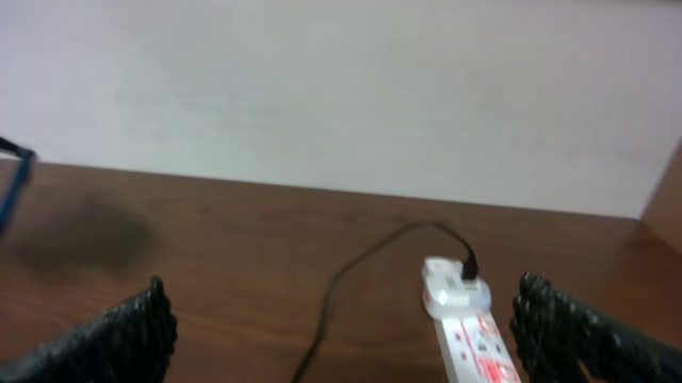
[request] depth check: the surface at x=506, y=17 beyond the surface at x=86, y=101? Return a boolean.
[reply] False
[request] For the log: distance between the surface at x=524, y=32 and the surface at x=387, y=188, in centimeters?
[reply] 33.4
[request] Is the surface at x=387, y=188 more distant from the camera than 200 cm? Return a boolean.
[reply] False
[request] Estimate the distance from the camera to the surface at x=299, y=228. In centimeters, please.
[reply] 54.0
